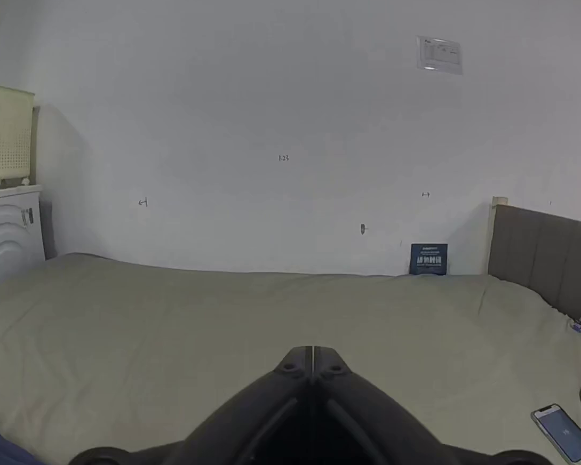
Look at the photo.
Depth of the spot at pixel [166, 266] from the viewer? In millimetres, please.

1314 mm.

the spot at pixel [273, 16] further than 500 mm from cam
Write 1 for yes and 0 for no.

1

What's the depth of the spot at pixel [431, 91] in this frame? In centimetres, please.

111 cm.

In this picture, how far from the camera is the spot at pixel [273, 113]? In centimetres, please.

117 cm.

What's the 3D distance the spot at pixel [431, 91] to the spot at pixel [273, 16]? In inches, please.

30 in.

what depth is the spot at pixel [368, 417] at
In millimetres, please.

67 mm.

